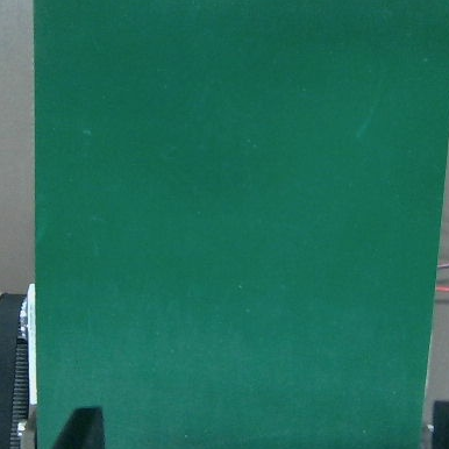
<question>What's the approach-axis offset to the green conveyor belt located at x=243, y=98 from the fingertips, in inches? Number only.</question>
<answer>1.6</answer>
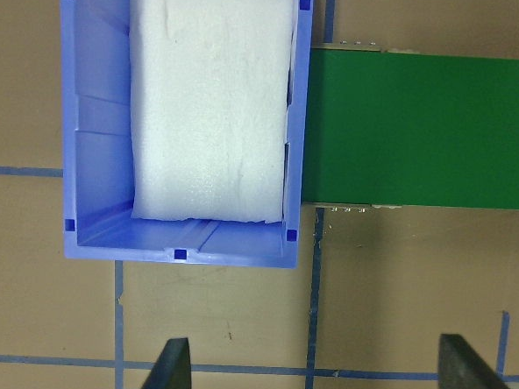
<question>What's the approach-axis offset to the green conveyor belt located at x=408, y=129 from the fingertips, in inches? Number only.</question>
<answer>10.1</answer>
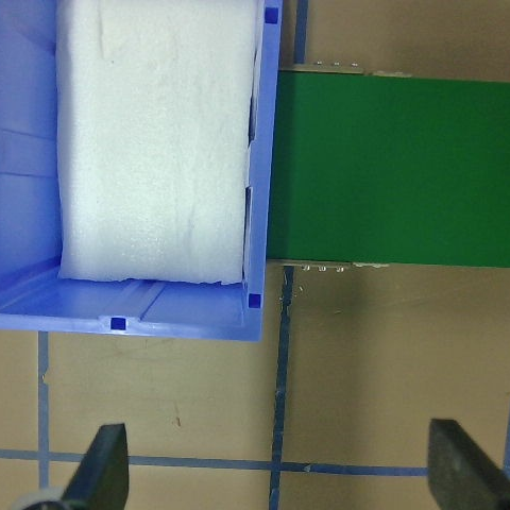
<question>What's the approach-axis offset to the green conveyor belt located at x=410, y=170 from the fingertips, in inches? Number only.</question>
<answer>9.9</answer>
